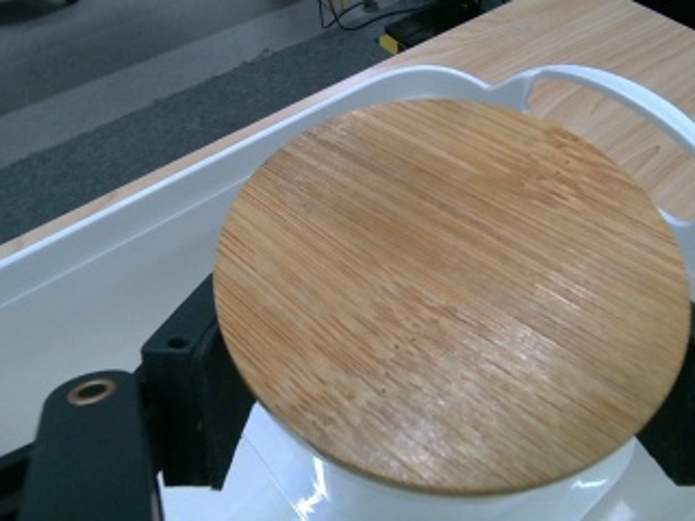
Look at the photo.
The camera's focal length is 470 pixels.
<question>What is the direct line distance between the bamboo-lidded jar located at (455, 294) and the spot at (7, 285)?</question>
<answer>0.152 metres</answer>
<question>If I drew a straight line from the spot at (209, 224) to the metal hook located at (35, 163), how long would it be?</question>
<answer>Not in the image</answer>
